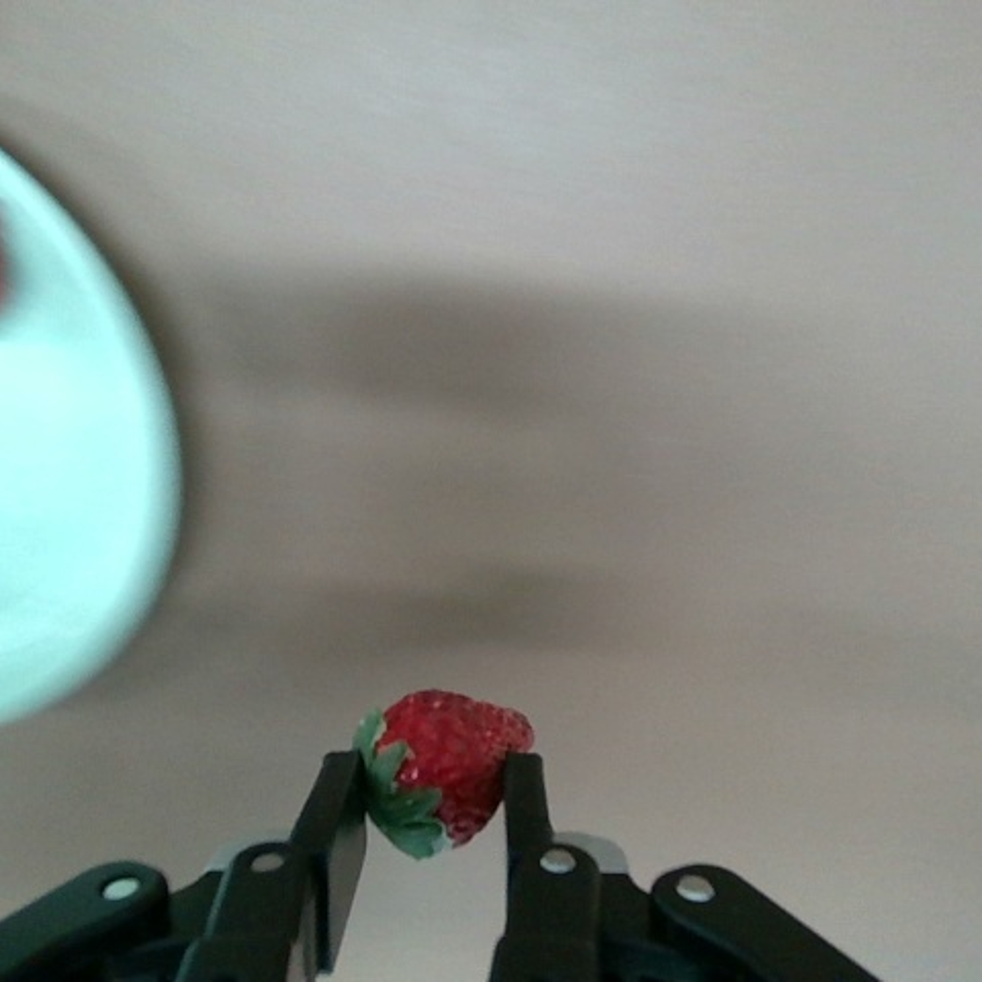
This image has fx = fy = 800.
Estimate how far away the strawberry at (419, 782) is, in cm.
15.1
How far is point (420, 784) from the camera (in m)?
0.145
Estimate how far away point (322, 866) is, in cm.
12.4
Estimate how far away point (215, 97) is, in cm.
21.2
